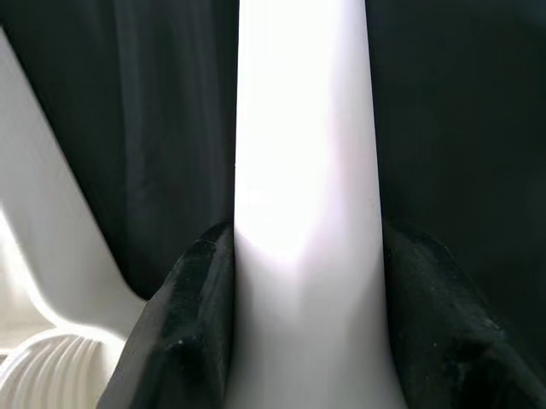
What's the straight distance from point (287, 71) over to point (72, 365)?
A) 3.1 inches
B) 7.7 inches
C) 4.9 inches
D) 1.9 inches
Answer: C
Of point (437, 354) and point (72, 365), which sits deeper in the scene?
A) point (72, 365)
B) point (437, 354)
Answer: A
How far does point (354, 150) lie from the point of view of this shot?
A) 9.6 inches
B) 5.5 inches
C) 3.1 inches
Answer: C
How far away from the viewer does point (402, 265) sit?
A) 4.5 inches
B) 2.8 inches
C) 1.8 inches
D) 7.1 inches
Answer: B
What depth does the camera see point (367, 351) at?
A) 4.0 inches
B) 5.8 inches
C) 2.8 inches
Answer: C
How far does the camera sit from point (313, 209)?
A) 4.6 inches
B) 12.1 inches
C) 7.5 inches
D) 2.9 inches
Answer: D
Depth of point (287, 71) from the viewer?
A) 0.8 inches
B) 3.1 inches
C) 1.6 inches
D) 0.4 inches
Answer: B
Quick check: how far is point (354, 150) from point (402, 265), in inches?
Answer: 1.1 inches
